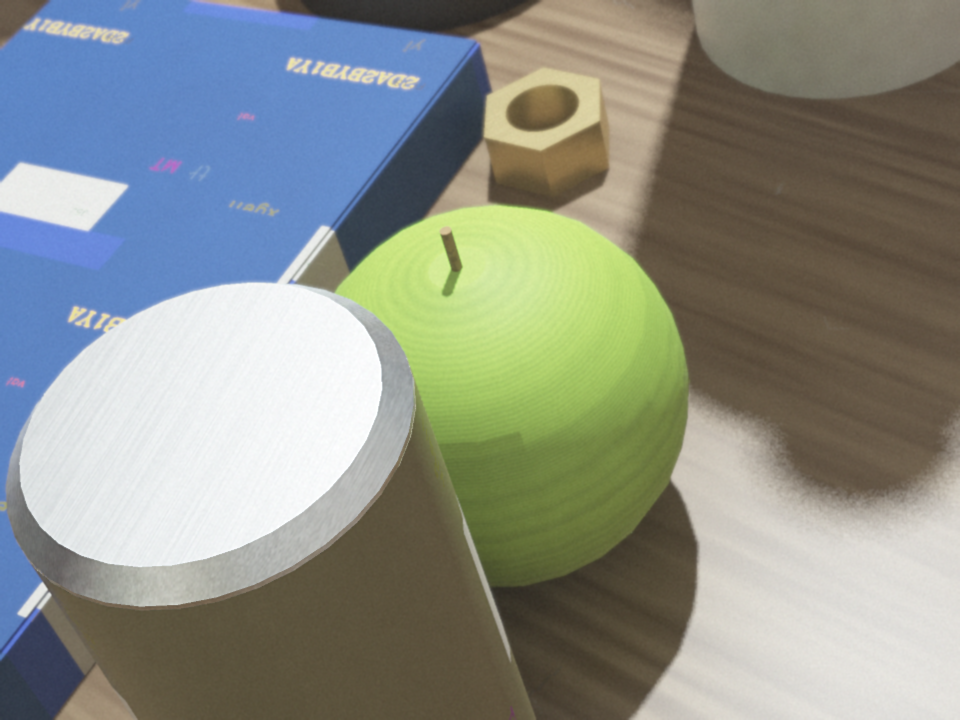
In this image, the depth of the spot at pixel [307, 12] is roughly 0.56 m.
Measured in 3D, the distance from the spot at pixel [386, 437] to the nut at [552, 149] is 0.22 m.
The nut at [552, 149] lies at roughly 0.46 m from the camera.
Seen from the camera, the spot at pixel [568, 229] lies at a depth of 0.35 m.
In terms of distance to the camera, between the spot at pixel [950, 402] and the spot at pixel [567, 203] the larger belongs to the spot at pixel [567, 203].
